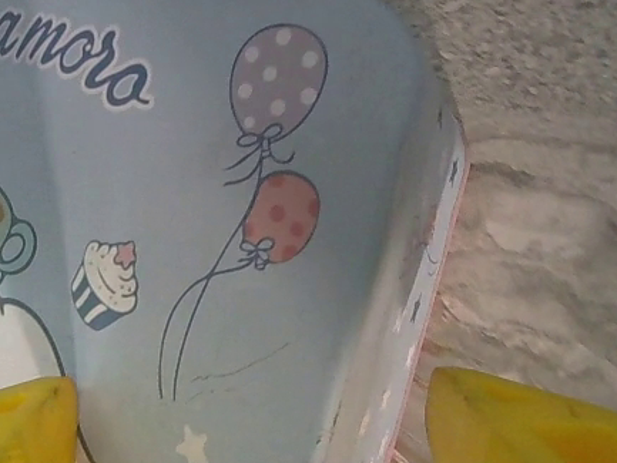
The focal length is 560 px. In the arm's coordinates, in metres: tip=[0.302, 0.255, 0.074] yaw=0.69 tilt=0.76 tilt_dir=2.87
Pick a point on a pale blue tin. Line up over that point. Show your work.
Pale blue tin: at (150, 204)
Where the gripper would land: (256, 399)
Gap right in the image ~ -0.011 m
Gap up in the image ~ 0.032 m
Image right, in the arm's axes = (cos(yaw), sin(yaw)) = (cos(0.69), sin(0.69)) = (0.771, 0.637)
Image up, in the arm's axes = (-sin(yaw), cos(yaw)) = (-0.637, 0.771)
Move = gap right * image right + gap up * image up = -0.011 * (0.771, 0.637) + 0.032 * (-0.637, 0.771) = (-0.029, 0.018) m
Goal = tip + move = (0.302, 0.255) + (-0.029, 0.018) = (0.273, 0.273) m
Length of the move = sqrt((-0.029)**2 + 0.018**2) = 0.034 m
Lined up already (within 0.02 m)? 0.034 >= 0.02, so no
